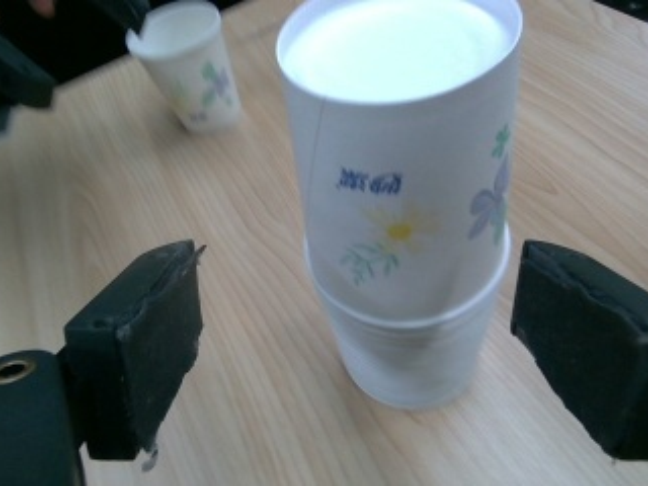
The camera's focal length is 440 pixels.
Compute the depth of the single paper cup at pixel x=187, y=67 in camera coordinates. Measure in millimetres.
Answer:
318mm
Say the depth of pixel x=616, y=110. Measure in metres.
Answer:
0.310m
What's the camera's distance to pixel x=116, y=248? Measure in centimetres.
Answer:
31.9cm
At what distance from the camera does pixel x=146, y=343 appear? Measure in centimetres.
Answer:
7.0cm
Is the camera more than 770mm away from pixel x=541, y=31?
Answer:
no
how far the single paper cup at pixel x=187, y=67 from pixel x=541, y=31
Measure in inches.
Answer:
11.7in
